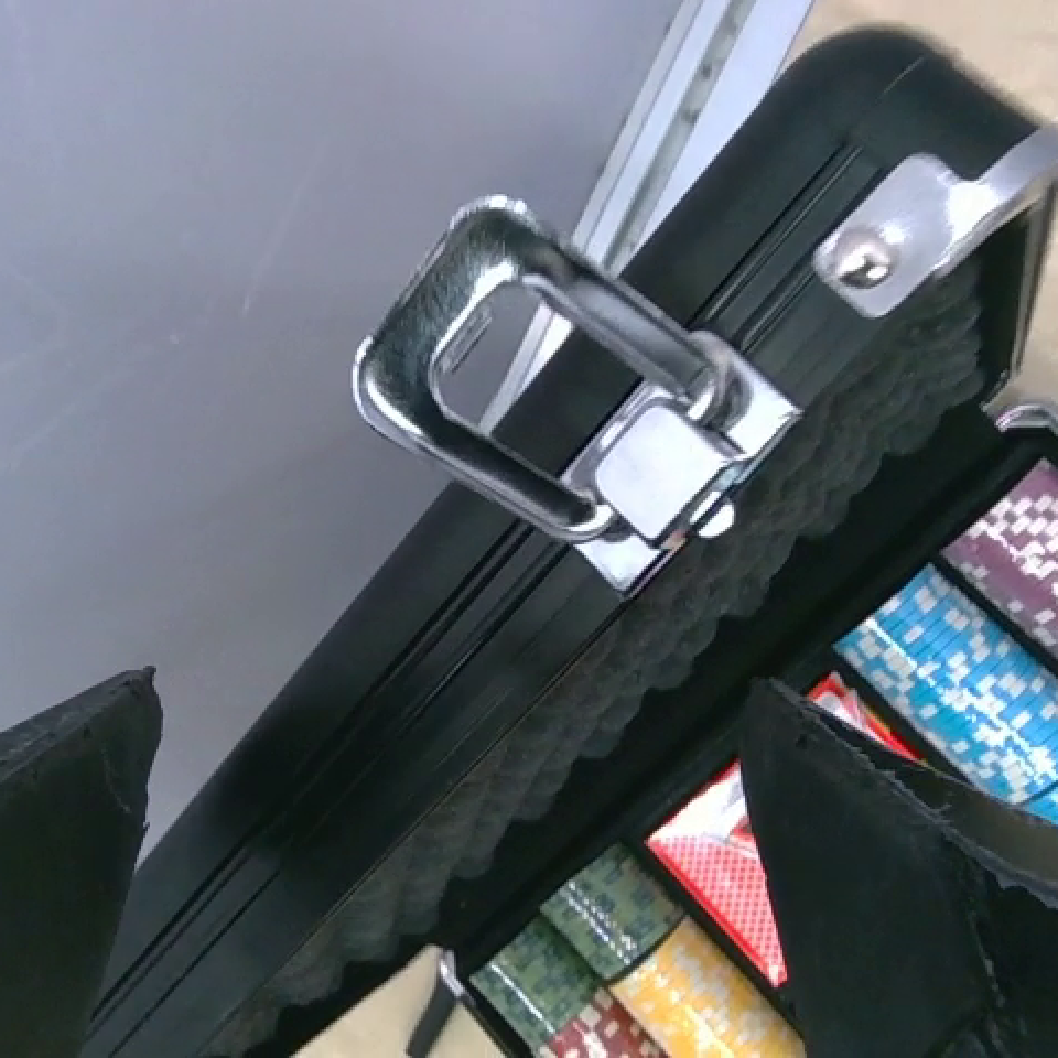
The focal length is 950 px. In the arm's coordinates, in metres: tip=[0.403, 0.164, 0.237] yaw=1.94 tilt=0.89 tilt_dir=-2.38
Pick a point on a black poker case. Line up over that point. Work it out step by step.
Black poker case: pixel (497, 633)
Spot straight below the gripper: (450, 692)
Gap right in the picture ≈ 0.019 m
Gap up in the picture ≈ 0.014 m
Picture right, in the arm's axes = (cos(yaw), sin(yaw)) = (cos(1.94), sin(1.94)) = (-0.361, 0.933)
Picture up, in the arm's axes = (-sin(yaw), cos(yaw)) = (-0.933, -0.361)
Move = gap right × picture right + gap up × picture up = 0.019 × (-0.361, 0.933) + 0.014 × (-0.933, -0.361) = (-0.020, 0.013) m
New position = tip + move = (0.403, 0.164) + (-0.020, 0.013) = (0.383, 0.177) m
Distance to move = √((-0.020)² + 0.013²) = 0.024 m
Lined up before the move (within 0.02 m)? 0.024 ≥ 0.02, so no
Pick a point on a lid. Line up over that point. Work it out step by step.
Lid: pixel (814, 309)
Spot straight below the gripper: (450, 692)
Gap right in the picture ≈ 0.057 m
Gap up in the picture ≈ 0.050 m
Picture right, in the arm's axes = (cos(yaw), sin(yaw)) = (cos(1.94), sin(1.94)) = (-0.361, 0.933)
Picture up, in the arm's axes = (-sin(yaw), cos(yaw)) = (-0.933, -0.361)
Move = gap right × picture right + gap up × picture up = 0.057 × (-0.361, 0.933) + 0.050 × (-0.933, -0.361) = (-0.067, 0.035) m
New position = tip + move = (0.403, 0.164) + (-0.067, 0.035) = (0.336, 0.199) m
Distance to move = √((-0.067)² + 0.035²) = 0.076 m
Lined up before the move (within 0.02 m)? 0.076 ≥ 0.02, so no
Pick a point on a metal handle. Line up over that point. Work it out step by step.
Metal handle: pixel (497, 252)
Spot straight below the gripper: (450, 692)
Gap right in the picture ≈ 0.031 m
Gap up in the picture ≈ 0.053 m
Picture right, in the arm's axes = (cos(yaw), sin(yaw)) = (cos(1.94), sin(1.94)) = (-0.361, 0.933)
Picture up, in the arm's axes = (-sin(yaw), cos(yaw)) = (-0.933, -0.361)
Move = gap right × picture right + gap up × picture up = 0.031 × (-0.361, 0.933) + 0.053 × (-0.933, -0.361) = (-0.061, 0.010) m
New position = tip + move = (0.403, 0.164) + (-0.061, 0.010) = (0.342, 0.174) m
Distance to move = √((-0.061)² + 0.010²) = 0.062 m
Lined up before the move (within 0.02 m)? 0.062 ≥ 0.02, so no
